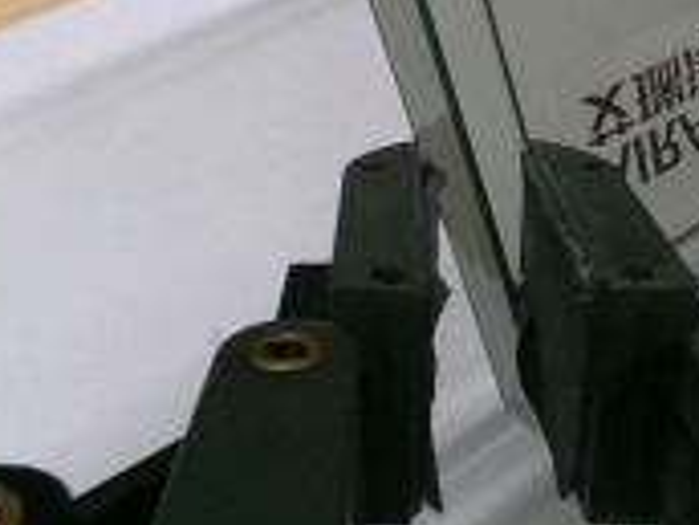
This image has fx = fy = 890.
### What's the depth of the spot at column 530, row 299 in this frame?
Its depth is about 9.5 cm.

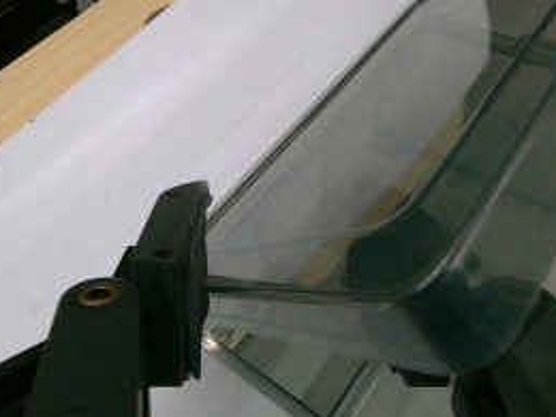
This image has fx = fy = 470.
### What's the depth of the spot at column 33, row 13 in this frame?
Its depth is about 88.5 cm.

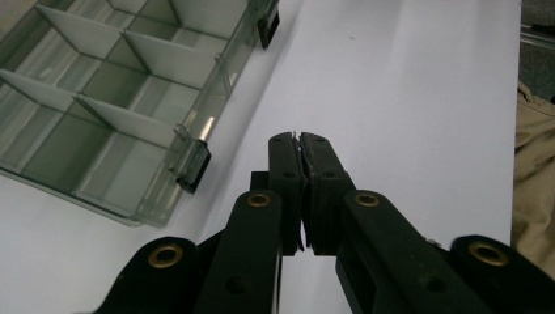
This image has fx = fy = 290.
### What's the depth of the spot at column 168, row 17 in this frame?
Its depth is about 20.3 cm.

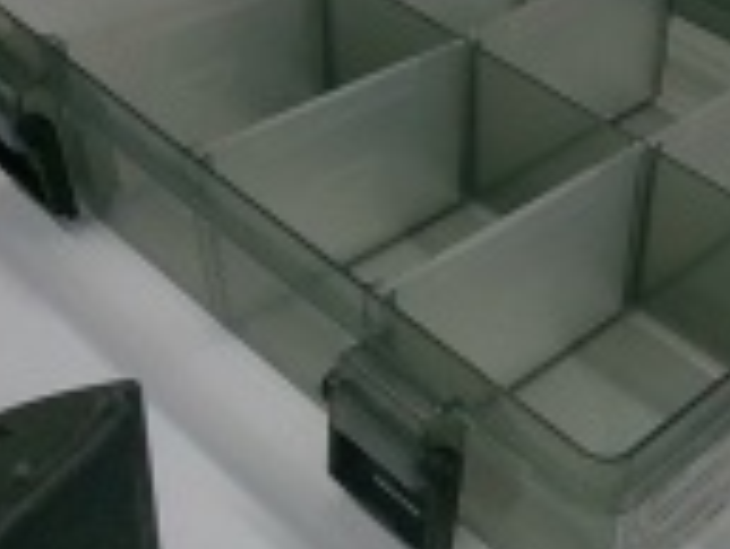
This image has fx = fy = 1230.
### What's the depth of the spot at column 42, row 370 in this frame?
Its depth is about 24.3 cm.

